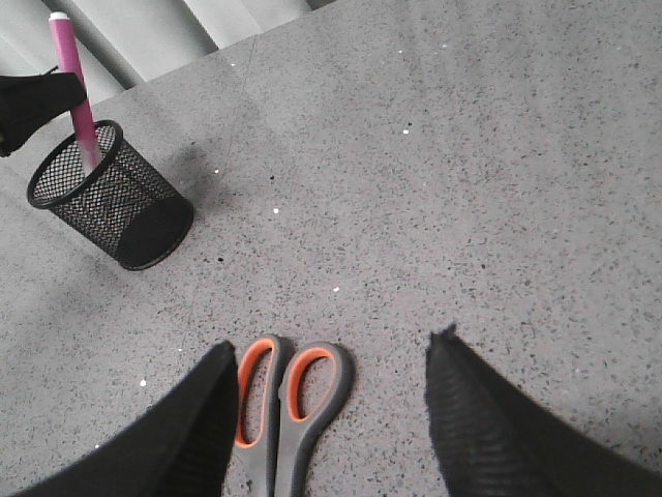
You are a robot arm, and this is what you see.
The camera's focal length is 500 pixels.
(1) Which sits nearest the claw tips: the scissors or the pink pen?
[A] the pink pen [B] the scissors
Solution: B
